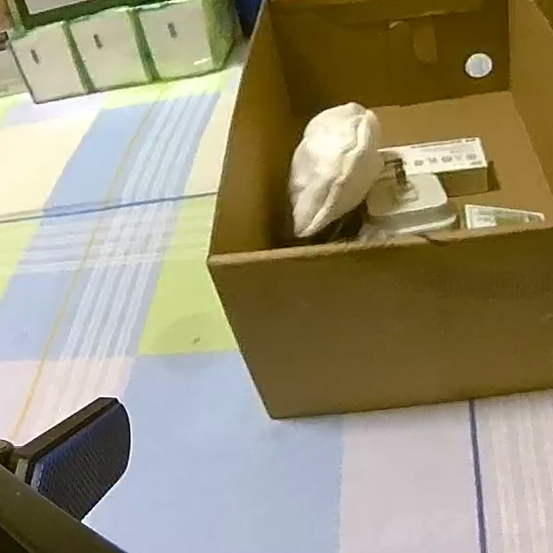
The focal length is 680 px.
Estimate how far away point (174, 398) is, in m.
0.414
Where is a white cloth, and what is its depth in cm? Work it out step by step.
Pixel: (334, 161)
Endpoints: (291, 173), (382, 165)
Size in the image = √((382 - 291)² + (173 - 165)²) = 91 px
True size ≈ 6.0 cm
Depth = focal length × true size / size in the image = 680 × 6.0 / 91 = 44.8 cm
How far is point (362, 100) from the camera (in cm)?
61.9
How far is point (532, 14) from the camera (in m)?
0.475
